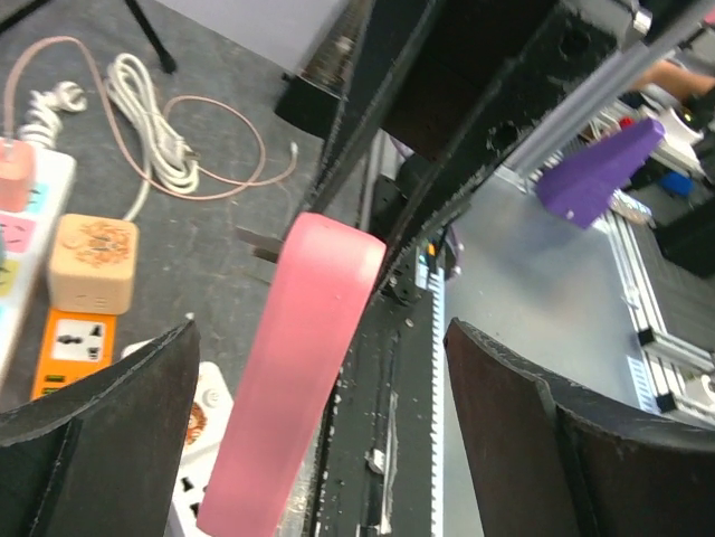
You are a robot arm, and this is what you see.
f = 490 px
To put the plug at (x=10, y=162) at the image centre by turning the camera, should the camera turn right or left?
Left

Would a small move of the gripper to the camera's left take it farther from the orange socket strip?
No

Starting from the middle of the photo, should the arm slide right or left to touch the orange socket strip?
Left

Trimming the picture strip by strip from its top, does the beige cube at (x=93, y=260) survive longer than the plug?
Yes

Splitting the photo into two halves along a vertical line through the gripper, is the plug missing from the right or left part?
Right

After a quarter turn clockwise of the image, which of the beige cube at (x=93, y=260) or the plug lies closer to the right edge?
The plug

